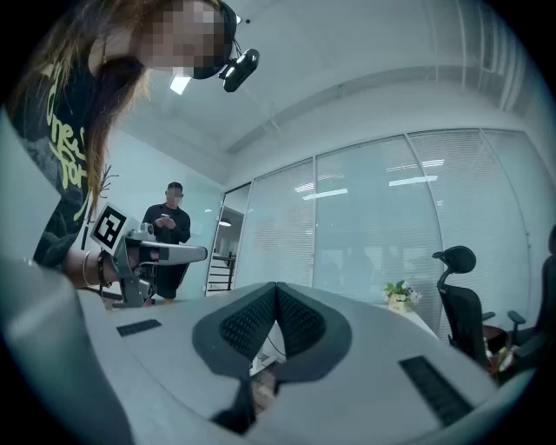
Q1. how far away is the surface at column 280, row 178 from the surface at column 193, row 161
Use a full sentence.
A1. Taking depth into account, the surface at column 193, row 161 and the surface at column 280, row 178 are 1.93 m apart.

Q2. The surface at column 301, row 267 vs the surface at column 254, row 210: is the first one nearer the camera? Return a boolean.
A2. true

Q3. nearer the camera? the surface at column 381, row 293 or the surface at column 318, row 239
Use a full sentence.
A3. When the surface at column 381, row 293 and the surface at column 318, row 239 are compared by distance to the camera, the closer is the surface at column 381, row 293.

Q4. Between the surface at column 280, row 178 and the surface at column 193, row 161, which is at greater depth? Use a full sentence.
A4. From the camera's viewpoint, the farther of the surface at column 280, row 178 and the surface at column 193, row 161 is the surface at column 193, row 161.

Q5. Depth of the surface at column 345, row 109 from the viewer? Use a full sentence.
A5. In this image, the depth of the surface at column 345, row 109 is roughly 1.44 m.

